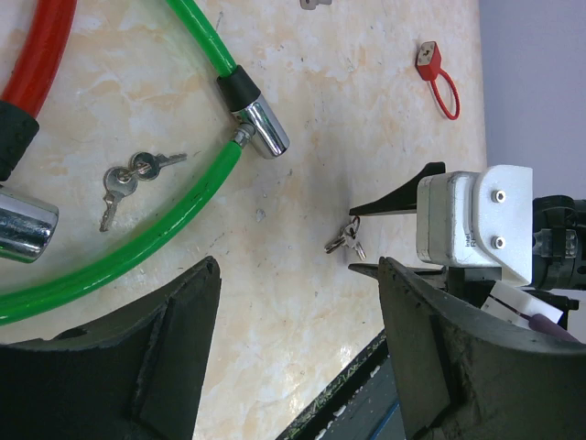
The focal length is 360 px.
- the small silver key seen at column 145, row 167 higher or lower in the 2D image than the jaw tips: higher
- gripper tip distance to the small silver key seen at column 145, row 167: 3.6 inches
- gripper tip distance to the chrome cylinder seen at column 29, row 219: 4.0 inches
